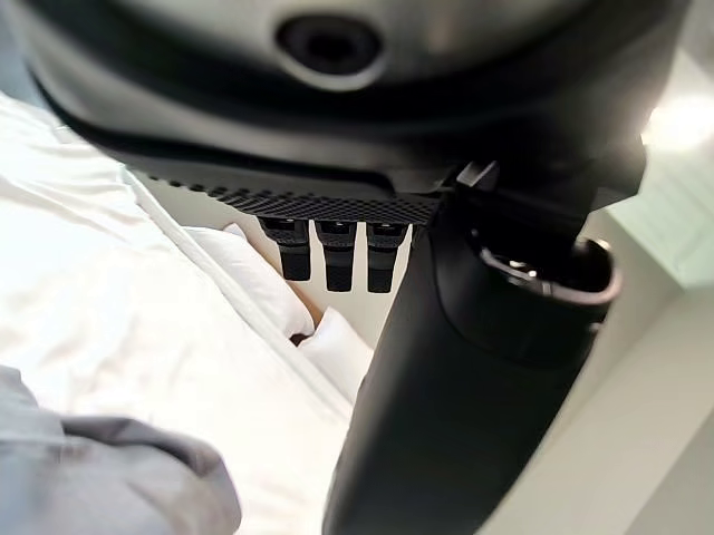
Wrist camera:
1. Estimate the real-world distance between the spot at (x=555, y=328) and the spot at (x=474, y=464). Report lengths in metres. No need to be exact.
0.04 meters
2. If you measured straight from the spot at (x=118, y=156) to the spot at (x=275, y=163) with a ruler, what would you get, in metres? No need to be exact.
0.03 meters
3. Is the spot at (x=446, y=283) further back in the scene than the spot at (x=12, y=410)? (yes/no)
no
4. How far back from the lens is the spot at (x=555, y=328), in metres? No need to be exact.
0.07 meters
5. Need depth of the spot at (x=474, y=464) from the camera. Report lengths in metres. No need to be exact.
0.09 meters
6. Give me the depth of the spot at (x=118, y=156). Report lengths in metres. No need to be exact.
0.07 meters
7. distance camera the spot at (x=389, y=145)
Report lengths in metres. No need to be exact.
0.06 meters
8. Distance from the spot at (x=446, y=283) to the spot at (x=12, y=410), in metres? No need to be exact.
0.28 meters
